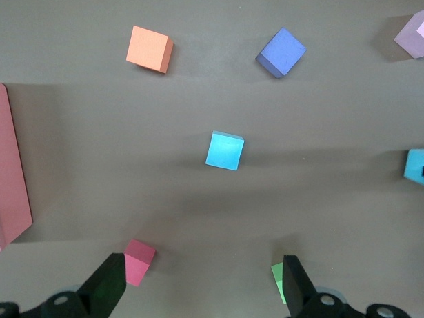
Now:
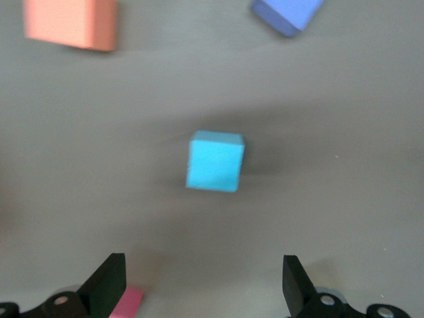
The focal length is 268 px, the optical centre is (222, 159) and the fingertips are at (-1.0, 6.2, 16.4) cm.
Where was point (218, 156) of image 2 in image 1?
[227, 146]
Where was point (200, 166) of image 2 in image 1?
[215, 150]
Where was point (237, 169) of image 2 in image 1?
[238, 156]
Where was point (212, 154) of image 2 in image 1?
[224, 143]
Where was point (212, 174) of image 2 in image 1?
[223, 157]
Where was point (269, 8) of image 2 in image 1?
[267, 60]
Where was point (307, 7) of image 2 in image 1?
[289, 63]
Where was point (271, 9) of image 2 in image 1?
[268, 61]
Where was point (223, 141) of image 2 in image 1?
[231, 136]
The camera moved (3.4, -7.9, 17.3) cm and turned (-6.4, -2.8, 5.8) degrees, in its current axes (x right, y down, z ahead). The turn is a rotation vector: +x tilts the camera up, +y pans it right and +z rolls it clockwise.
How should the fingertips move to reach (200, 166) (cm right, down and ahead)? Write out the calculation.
Same point in image 1: (215, 150)
Lens distortion: small
Corrected for the turn = (215, 150) rotated by (6.4, 2.8, -5.8) degrees = (226, 120)
Disparity in y = 120 − 166 = -46 px
Pixels from centre = 120 − 159 = -39 px
Depth = (focal length × move down − pixels from centre × move ahead) / disparity = (268 × (-7.9) − (-39) × 17.3) / (-46) = (-2117.2 − (-674.7)) / (-46) = -1442.5 / (-46) = 31.4 cm
Right of the camera = (x − centre x) × depth / focal length = (200 − 222) × 31.4 / 268 = -2.6 cm
Down from the camera = (y − centre y) × depth / focal length = (166 − 159) × 31.4 / 268 = 0.8 cm
From the fingertips = (right, down, depth) − fingertips = (-2.6, 0.8, 31.4) − (-1.0, 6.2, 16.4) = (-1.6, -5.4, 15.0) cm
Is that point where the fingertips would close? no
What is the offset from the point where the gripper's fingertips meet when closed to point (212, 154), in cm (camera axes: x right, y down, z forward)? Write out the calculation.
Same point in image 1: (224, 143)
Lens distortion: small
Corrected for the turn = (224, 143) rotated by (6.4, 2.8, -5.8) degrees = (234, 112)
Disparity in y = 112 − 154 = -42 px
Pixels from centre = 112 − 159 = -47 px
Depth = (focal length × move down − pixels from centre × move ahead) / disparity = (268 × (-7.9) − (-47) × 17.3) / (-42) = (-2117.2 − (-813.1)) / (-42) = -1304.1 / (-42) = 31.0 cm
Right of the camera = (x − centre x) × depth / focal length = (212 − 222) × 31.0 / 268 = -1.2 cm
Down from the camera = (y − centre y) × depth / focal length = (154 − 159) × 31.0 / 268 = -0.6 cm
From the fingertips = (right, down, depth) − fingertips = (-1.2, -0.6, 31.0) − (-1.0, 6.2, 16.4) = (-0.2, -6.8, 14.6) cm
Is that point where the fingertips would close? no
